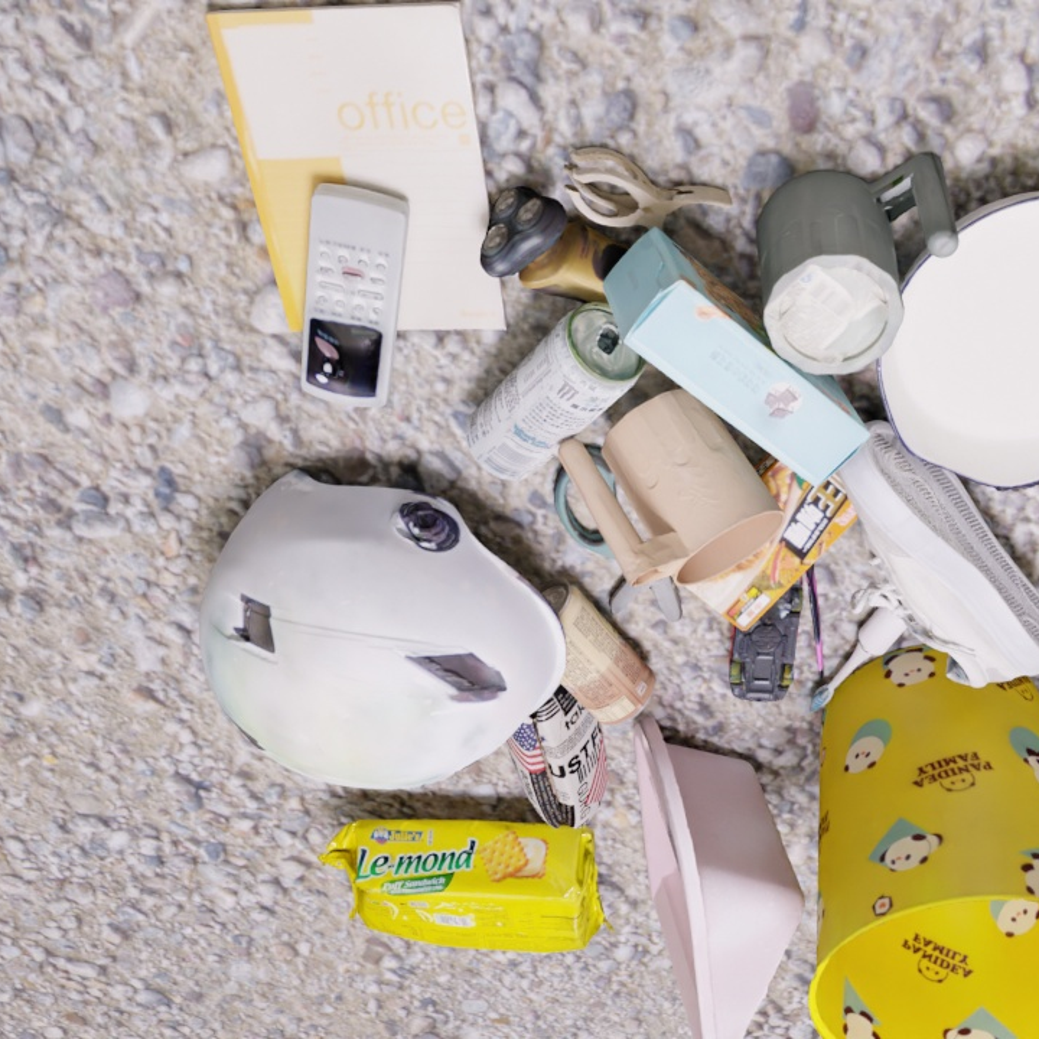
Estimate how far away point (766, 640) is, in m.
0.974
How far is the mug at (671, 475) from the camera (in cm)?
85.0
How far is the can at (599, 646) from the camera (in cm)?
100.8
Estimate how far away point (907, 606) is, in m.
0.986
